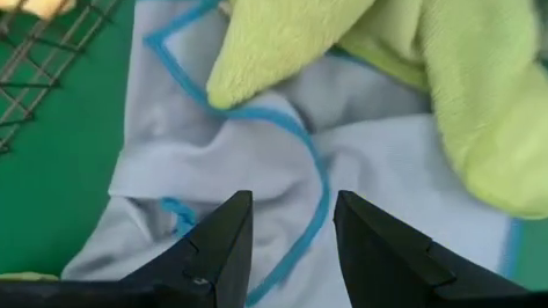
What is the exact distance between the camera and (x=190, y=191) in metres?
0.196

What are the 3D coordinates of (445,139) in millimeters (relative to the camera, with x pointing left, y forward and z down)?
(-98, 221, -8)

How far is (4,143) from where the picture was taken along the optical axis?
0.725ft

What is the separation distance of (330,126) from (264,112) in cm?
5.3

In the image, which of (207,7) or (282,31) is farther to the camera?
(207,7)

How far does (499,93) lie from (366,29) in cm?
7.8

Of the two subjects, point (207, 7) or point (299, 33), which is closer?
point (299, 33)

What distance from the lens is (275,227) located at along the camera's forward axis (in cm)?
21.8

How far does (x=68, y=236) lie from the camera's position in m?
0.228

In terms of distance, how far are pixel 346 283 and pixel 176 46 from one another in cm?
17.4

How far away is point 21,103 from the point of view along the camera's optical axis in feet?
0.724

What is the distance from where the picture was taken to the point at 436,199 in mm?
233

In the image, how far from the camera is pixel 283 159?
0.659 feet

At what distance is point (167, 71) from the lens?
21.8 centimetres

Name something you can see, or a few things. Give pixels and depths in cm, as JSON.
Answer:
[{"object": "light blue towel", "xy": [221, 163], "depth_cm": 19.7}]

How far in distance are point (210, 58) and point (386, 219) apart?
0.555 ft

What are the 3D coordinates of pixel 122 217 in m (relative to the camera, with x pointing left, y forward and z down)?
(0.084, 0.202, 0.035)
